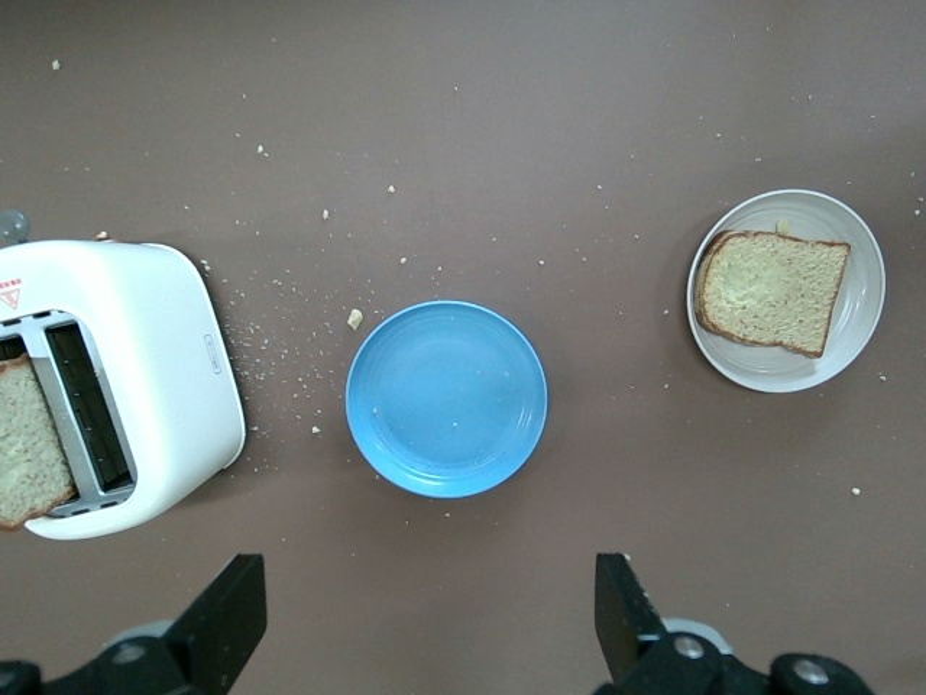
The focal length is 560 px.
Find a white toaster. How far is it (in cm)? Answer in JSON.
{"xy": [113, 322], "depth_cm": 39.9}
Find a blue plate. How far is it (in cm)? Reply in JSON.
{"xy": [444, 380], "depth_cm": 56.5}
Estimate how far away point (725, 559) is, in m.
0.603
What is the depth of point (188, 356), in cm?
47.6
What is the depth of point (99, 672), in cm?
9.9
